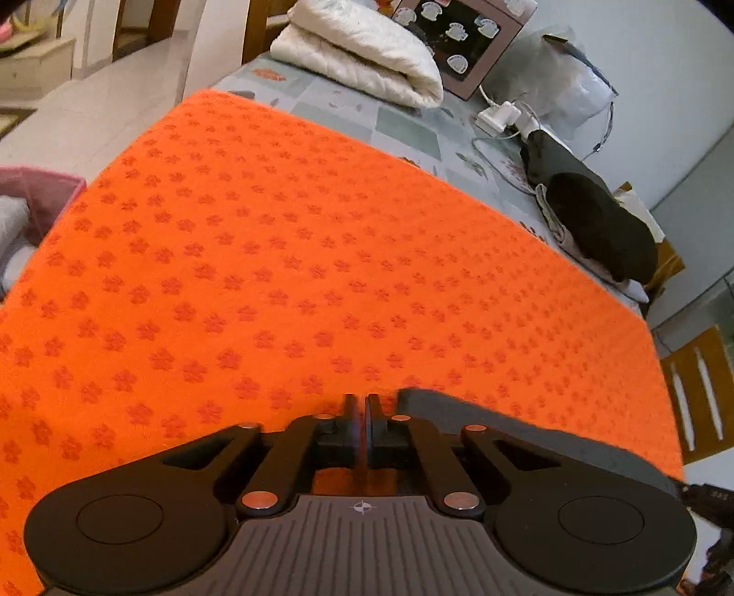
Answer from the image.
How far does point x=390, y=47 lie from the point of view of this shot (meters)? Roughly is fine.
Close to 0.37 meters.
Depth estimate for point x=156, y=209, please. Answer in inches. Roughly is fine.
Close to 7 inches.
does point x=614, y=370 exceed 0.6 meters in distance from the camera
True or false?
False
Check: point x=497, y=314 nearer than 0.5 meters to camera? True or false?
True
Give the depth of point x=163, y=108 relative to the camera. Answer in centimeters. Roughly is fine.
Roughly 139 centimeters.
